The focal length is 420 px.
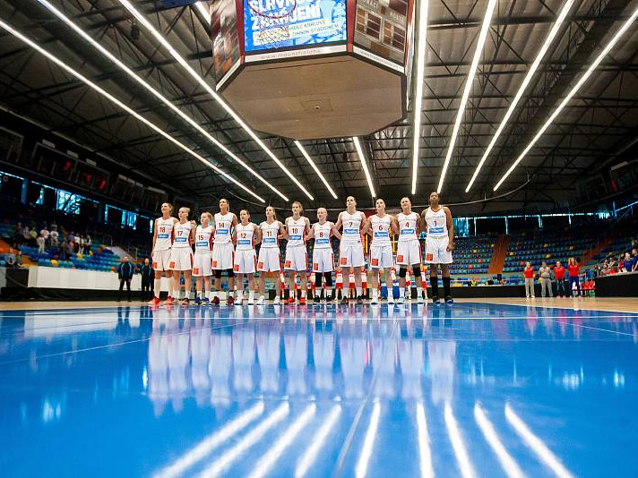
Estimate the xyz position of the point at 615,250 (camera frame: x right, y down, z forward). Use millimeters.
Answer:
(15595, 591, 21917)

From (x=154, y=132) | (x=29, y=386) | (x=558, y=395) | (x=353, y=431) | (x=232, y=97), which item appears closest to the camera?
(x=353, y=431)

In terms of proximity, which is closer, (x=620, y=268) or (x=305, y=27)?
(x=305, y=27)

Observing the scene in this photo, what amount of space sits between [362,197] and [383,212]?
21521mm

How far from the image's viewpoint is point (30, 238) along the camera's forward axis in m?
16.2

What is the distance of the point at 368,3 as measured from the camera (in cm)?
629

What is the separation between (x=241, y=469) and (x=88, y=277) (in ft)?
52.8

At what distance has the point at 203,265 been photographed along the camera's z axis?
24.3ft

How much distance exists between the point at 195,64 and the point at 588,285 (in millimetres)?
18320

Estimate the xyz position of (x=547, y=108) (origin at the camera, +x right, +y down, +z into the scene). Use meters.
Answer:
(7.06, -4.04, 12.95)

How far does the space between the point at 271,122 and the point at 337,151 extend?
35.2ft

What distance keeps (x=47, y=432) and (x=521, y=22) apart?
12.2 m

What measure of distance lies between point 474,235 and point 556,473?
103 feet

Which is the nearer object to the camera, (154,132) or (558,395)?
(558,395)

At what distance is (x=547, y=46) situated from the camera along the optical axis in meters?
9.32

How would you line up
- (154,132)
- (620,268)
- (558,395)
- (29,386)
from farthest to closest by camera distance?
(154,132), (620,268), (29,386), (558,395)

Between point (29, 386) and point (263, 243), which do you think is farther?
point (263, 243)

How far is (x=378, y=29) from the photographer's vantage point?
643 centimetres

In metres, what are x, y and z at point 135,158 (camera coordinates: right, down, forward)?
(-9.09, -3.98, 21.39)

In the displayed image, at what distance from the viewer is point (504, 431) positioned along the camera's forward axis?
62 centimetres

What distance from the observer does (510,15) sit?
10.1 m

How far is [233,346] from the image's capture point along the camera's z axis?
1710mm

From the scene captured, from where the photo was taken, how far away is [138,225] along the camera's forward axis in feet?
87.5
